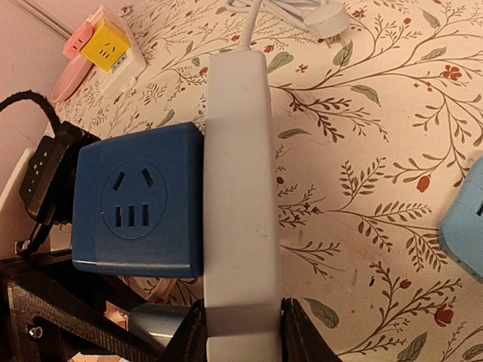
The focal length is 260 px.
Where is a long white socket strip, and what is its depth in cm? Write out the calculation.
Location: (242, 244)
Edge pixels: (203, 208), (275, 205)
Size in the image = sqrt((275 - 203)^2 + (208 - 205)^2) = 72 px
Physical size: about 2.5 cm
Distance from the camera = focal length * physical size / size in the image = 260 * 2.5 / 72 = 9.0 cm
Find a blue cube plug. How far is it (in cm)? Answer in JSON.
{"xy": [138, 222], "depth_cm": 8.5}
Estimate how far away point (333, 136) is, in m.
0.169
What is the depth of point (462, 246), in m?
0.096
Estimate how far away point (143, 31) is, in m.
0.412
